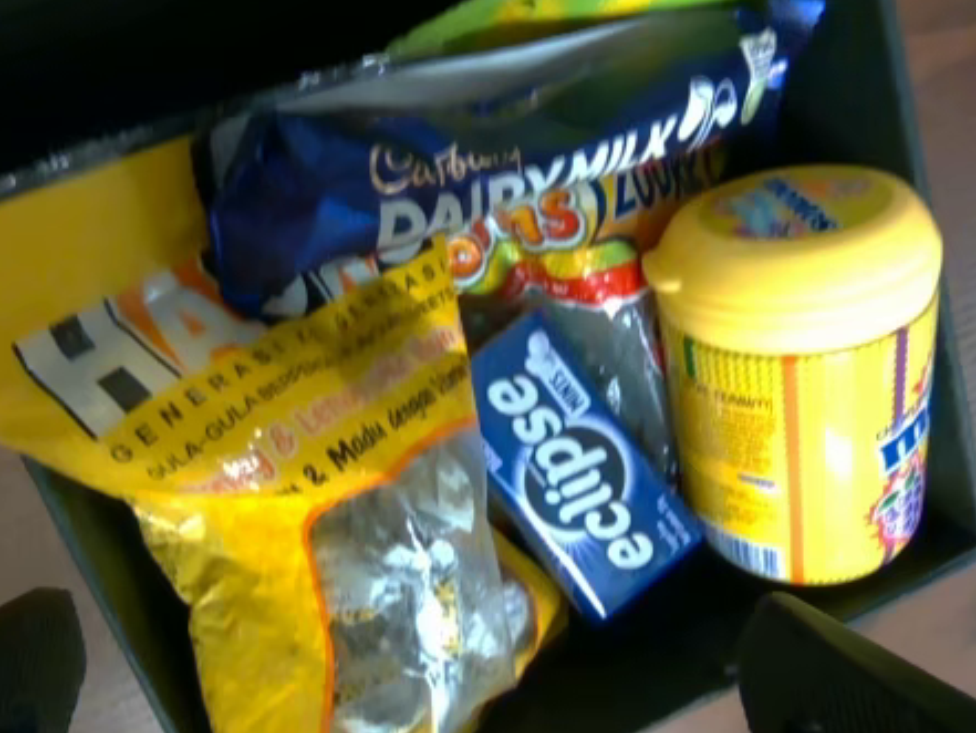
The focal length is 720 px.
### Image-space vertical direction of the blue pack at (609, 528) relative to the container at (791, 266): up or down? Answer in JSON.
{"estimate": "down"}

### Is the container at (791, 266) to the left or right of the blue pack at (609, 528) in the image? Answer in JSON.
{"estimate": "right"}

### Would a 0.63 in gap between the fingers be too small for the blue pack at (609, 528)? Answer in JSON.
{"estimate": true}

